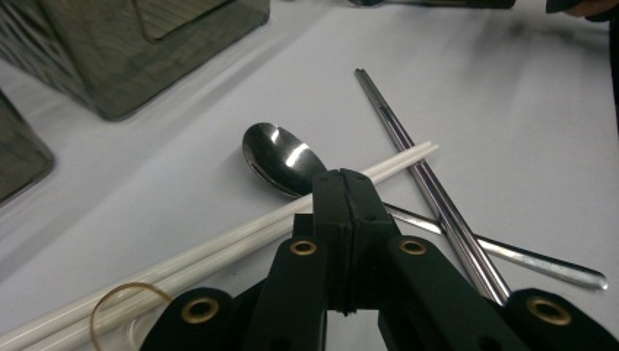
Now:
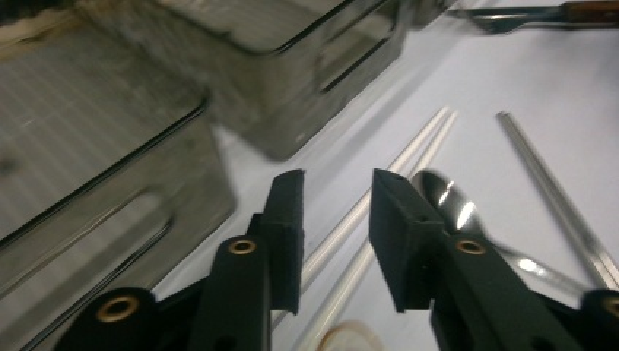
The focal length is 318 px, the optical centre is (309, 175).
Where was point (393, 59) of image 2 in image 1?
[258, 24]
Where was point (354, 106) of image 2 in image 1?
[211, 66]
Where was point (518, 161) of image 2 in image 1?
[371, 114]
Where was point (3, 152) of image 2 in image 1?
out of view
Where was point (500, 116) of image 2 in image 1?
[355, 72]
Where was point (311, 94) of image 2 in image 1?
[140, 38]
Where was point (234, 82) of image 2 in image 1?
[25, 16]
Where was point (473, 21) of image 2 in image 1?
out of view
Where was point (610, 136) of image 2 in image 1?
[454, 93]
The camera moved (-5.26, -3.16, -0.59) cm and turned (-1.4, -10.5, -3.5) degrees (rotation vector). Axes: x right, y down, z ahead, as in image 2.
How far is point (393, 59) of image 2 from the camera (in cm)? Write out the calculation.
In image 1: (258, 24)
Lens distortion: small
Corrected for the turn = (258, 24) rotated by (1.4, 10.5, 3.5) degrees = (326, 15)
Shift in x = 326 - 393 = -67 px
Pixels from centre = 326 - 309 = 17 px
Depth = (focal length · move right - pixels from centre · move ahead) / shift = (318 · (-5.26) - 17 · (-0.59)) / (-67) = (-1672.68 - (-10.03)) / (-67) = -1662.65 / (-67) = 24.8 cm
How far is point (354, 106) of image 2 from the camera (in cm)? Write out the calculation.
In image 1: (211, 66)
Lens distortion: small
Corrected for the turn = (211, 66) rotated by (1.4, 10.5, 3.5) degrees = (278, 57)
Shift in x = 278 - 354 = -76 px
Pixels from centre = 278 - 309 = -31 px
Depth = (focal length · move right - pixels from centre · move ahead) / shift = (318 · (-5.26) - (-31) · (-0.59)) / (-76) = (-1672.68 - 18.29) / (-76) = -1690.97 / (-76) = 22.2 cm
